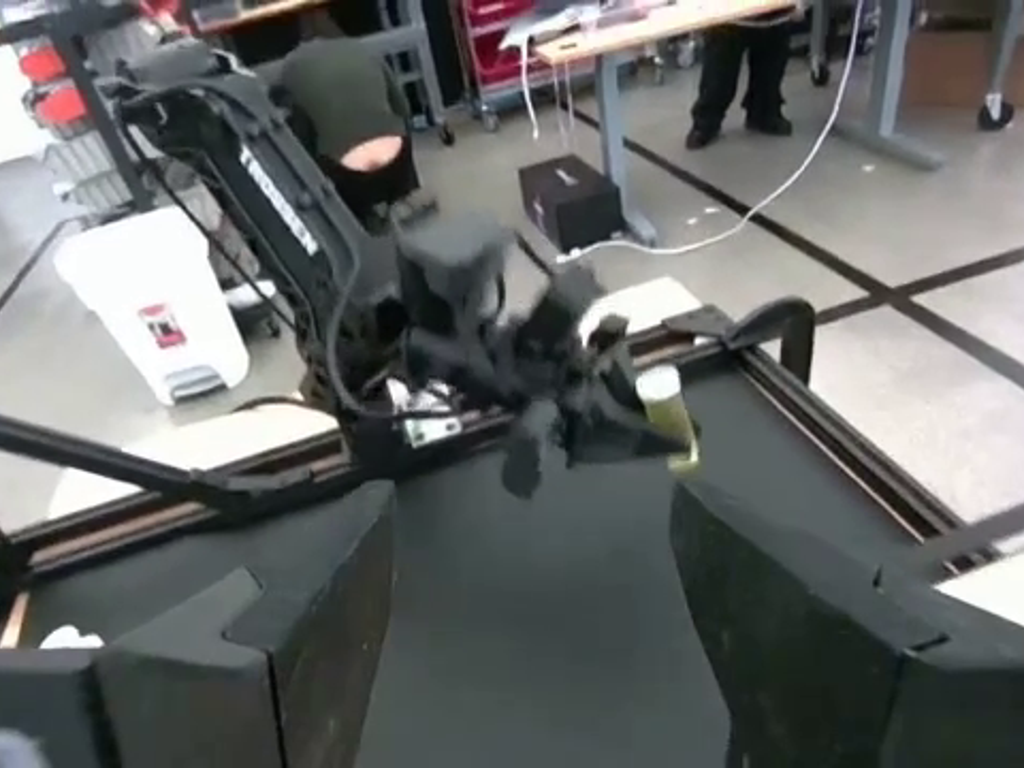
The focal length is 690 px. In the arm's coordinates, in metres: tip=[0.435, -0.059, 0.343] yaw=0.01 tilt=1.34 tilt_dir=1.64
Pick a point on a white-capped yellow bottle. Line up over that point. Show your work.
White-capped yellow bottle: pixel (660, 380)
Spot straight below the gripper: below the picture
Gap right in the picture ≈ 0.071 m
Gap up in the picture ≈ 0.287 m
Picture right, in the arm's axes = (cos(yaw), sin(yaw)) = (cos(0.01), sin(0.01)) = (1.000, 0.010)
Picture up, in the arm's axes = (-sin(yaw), cos(yaw)) = (-0.010, 1.000)
Move = gap right × picture right + gap up × picture up = 0.071 × (1.000, 0.010) + 0.287 × (-0.010, 1.000) = (0.068, 0.288) m
New position = tip + move = (0.435, -0.059) + (0.068, 0.288) = (0.503, 0.229) m
Length of the move = √(0.068² + 0.288²) = 0.296 m
Lined up before moving (within 0.02 m)? 0.296 ≥ 0.02, so no
